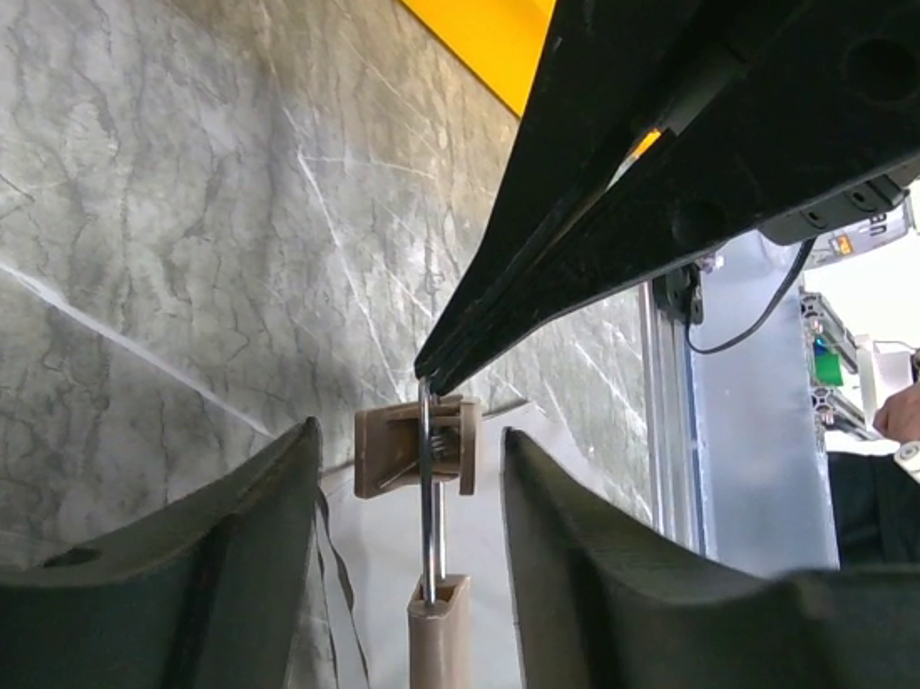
- The beige clip at (388,430) sideways from the fingers: how far in mm?
- 5 millimetres to the left, roughly.
- Tell me the distance from the viewpoint to the beige clip at (388,430). Use mm.
- I'd say 151 millimetres.
